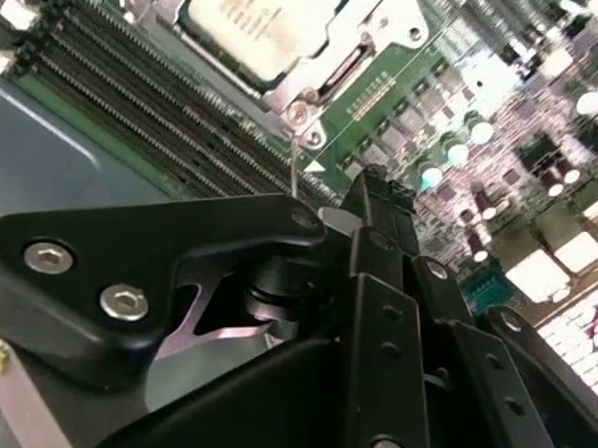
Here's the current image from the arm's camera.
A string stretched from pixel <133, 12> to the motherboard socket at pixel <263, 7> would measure 5 cm.
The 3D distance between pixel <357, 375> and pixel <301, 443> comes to 1 cm.
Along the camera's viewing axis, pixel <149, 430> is 6 cm out.
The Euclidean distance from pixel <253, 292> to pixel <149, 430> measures 5 cm.
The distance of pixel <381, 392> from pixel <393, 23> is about 15 cm.
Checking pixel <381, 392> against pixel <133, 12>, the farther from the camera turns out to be pixel <133, 12>.
